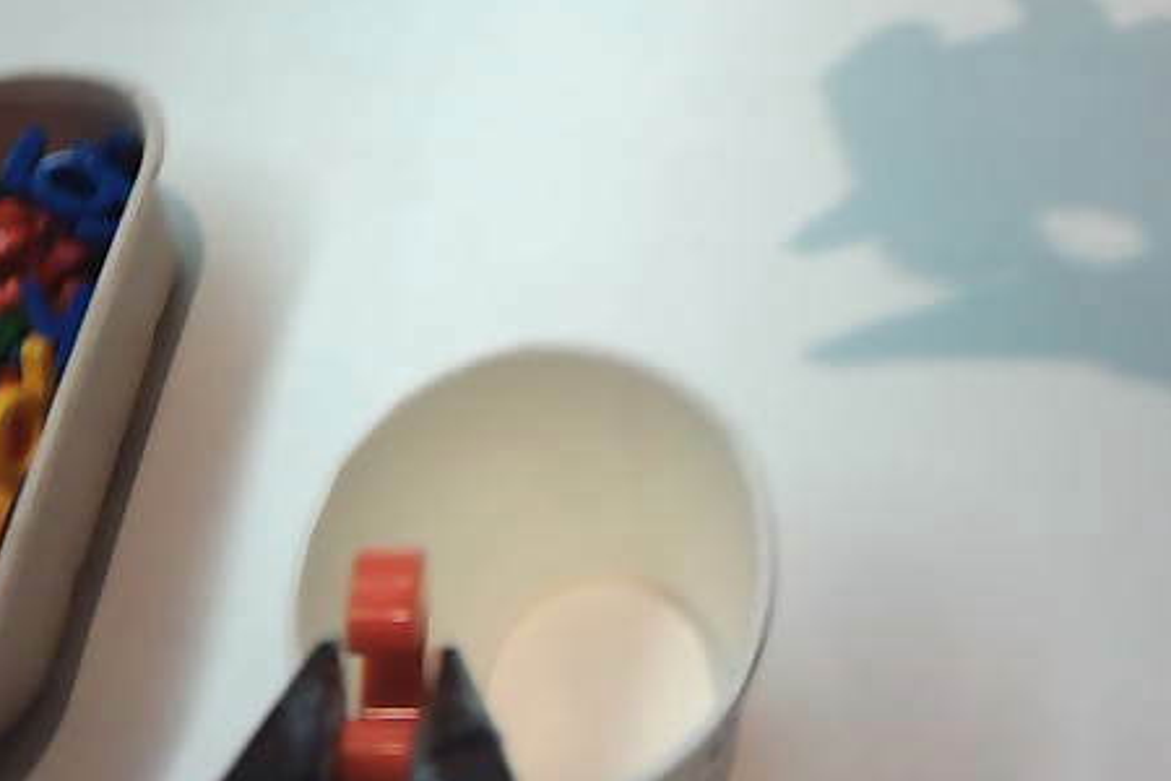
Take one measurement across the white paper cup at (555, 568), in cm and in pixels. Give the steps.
True span: about 7.2 cm
Edge pixels: (379, 428), (737, 713)
Span in the image = sqrt((737 - 379)^2 + (713 - 428)^2) = 458 px
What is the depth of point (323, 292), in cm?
32.4
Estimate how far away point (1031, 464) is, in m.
0.252
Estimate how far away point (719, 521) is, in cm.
20.0
